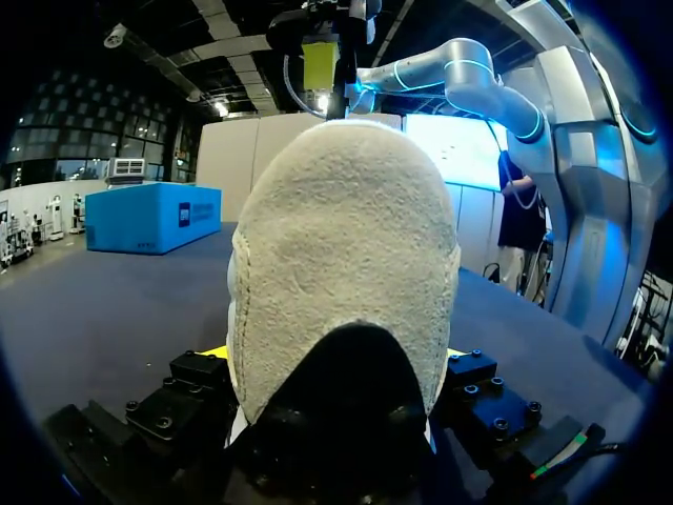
<question>Find the distance between point <456, 143> and the camera. [millimeters] Leave out the unit.</question>
<answer>1541</answer>
<question>Find the distance between point <439, 263> and the camera. [millimeters] Leave out the unit.</question>
<answer>61</answer>
<question>Find the distance between point <451, 89> and the camera. [millimeters] Leave out the unit.</question>
<answer>320</answer>
<question>Find the distance between point <202, 322> and the camera. [millimeters] Leave out the unit.</question>
<answer>165</answer>
<question>Find the distance between point <280, 163> and the camera. [millimeters] Leave out the unit.</question>
<answer>61</answer>
<question>Find the distance between point <176, 345> and the camera. [millimeters] Leave out the unit.</question>
<answer>127</answer>
